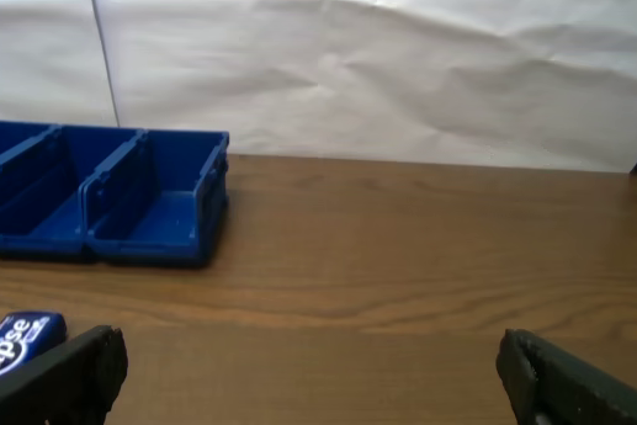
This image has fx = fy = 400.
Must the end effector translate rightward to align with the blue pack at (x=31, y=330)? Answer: No.
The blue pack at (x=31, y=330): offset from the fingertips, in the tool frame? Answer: Left 197 mm, down 130 mm, forward 124 mm.
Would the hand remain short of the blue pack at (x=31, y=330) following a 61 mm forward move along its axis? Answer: Yes.
